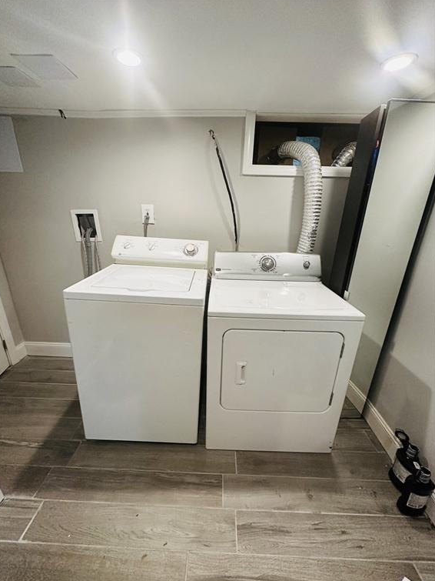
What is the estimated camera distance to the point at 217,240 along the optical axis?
6.02 feet

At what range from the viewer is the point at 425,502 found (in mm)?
1060

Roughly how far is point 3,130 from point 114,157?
0.77 m

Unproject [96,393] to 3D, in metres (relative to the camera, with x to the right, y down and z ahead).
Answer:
(-0.65, 0.55, 1.25)

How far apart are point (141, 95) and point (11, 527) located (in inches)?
87.7

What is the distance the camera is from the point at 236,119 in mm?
1581

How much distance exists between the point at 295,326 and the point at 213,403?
23.6 inches

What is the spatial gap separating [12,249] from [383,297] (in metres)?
2.72

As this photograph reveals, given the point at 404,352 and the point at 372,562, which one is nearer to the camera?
the point at 372,562

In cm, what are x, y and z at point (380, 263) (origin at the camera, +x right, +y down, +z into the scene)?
(100, -16, 144)

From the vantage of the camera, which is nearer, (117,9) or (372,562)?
(117,9)

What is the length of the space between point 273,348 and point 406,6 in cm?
127

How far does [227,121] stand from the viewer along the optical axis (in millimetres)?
1586

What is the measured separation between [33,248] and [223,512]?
2.18 m

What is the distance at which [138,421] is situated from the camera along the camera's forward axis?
51.5 inches

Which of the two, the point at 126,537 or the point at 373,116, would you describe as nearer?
the point at 126,537

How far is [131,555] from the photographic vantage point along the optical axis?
0.92 metres

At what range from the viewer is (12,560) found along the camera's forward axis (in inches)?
35.3

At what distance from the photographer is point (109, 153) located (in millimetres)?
1676

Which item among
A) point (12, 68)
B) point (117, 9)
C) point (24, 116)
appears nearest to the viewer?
point (117, 9)

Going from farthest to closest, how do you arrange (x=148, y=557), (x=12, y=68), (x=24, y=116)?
(x=24, y=116) > (x=12, y=68) > (x=148, y=557)

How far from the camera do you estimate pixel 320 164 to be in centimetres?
150

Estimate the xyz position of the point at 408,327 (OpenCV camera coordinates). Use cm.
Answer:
(107, 21, 132)
